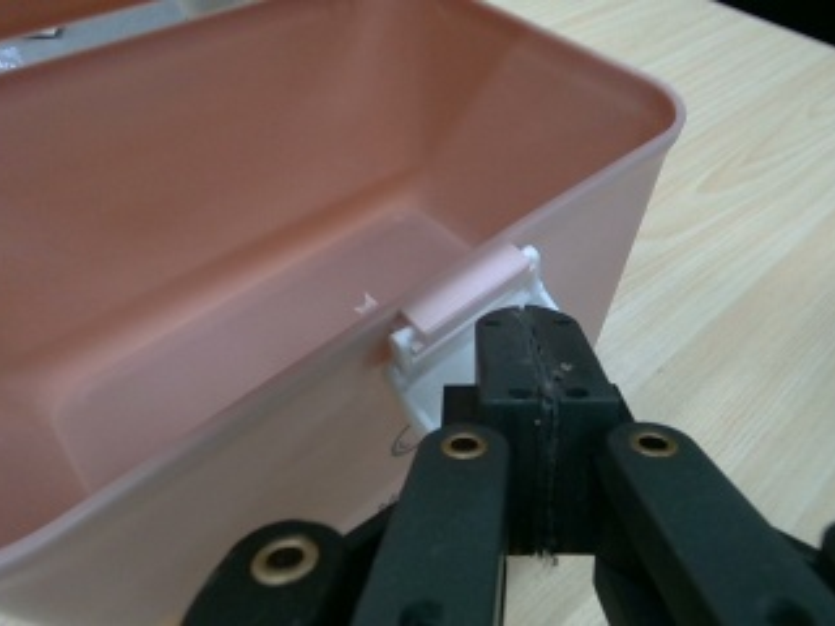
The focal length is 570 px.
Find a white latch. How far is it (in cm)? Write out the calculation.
Position in the image: (499, 283)
Edges: (397, 391), (536, 252)
Size in pixels = √((536 − 397)² + (391 − 252)²) = 197 px
Actual size ≈ 4.2 cm
Depth = focal length × actual size / size in pixels = 570 × 4.2 / 197 = 12.2 cm
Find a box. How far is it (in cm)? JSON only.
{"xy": [217, 189], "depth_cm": 24.3}
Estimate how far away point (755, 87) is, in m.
0.453
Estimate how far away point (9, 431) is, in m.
0.203
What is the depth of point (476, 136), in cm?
26.0
